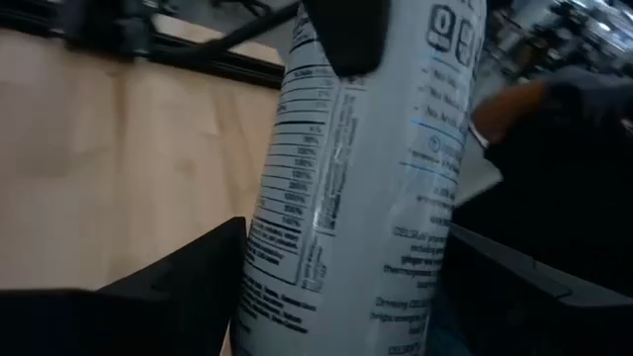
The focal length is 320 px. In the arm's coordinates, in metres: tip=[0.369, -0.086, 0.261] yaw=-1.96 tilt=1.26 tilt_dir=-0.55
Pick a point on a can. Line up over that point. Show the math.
Can: at (348, 233)
Where the gripper would land: (348, 237)
Error right in the image: about -0.014 m
Error up in the image: about -0.022 m
Image right, in the arm's axes = (cos(yaw), sin(yaw)) = (cos(-1.96), sin(-1.96)) = (-0.379, -0.925)
Image up, in the arm's axes = (-sin(yaw), cos(yaw)) = (0.925, -0.379)
Move = error right * image right + error up * image up = -0.014 * (-0.379, -0.925) + (-0.022) * (0.925, -0.379) = (-0.015, 0.021) m
New position = tip + move = (0.369, -0.086) + (-0.015, 0.021) = (0.354, -0.065) m
Distance to move = sqrt((-0.015)^2 + 0.021^2) = 0.026 m
Lined up to begin with (within 0.02 m)? 0.026 >= 0.02, so no
